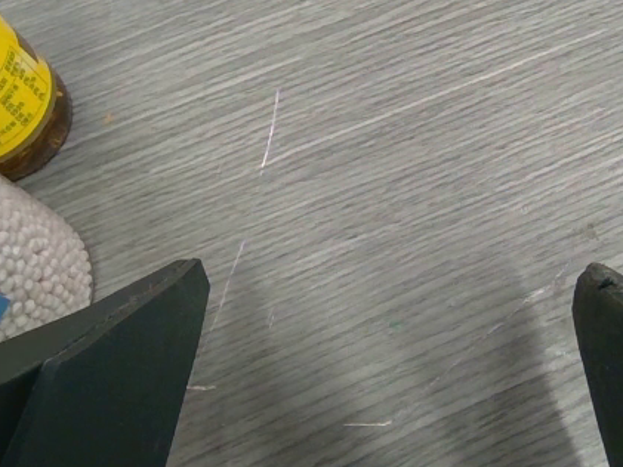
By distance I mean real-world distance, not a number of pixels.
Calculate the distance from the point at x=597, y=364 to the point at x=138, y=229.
13.6 cm
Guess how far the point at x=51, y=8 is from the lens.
23.5 cm
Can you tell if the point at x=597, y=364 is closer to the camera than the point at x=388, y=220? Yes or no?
yes
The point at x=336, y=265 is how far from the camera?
18.9 cm
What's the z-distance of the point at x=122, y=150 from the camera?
21.2 cm
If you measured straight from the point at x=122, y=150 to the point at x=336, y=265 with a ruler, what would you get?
8.0 cm
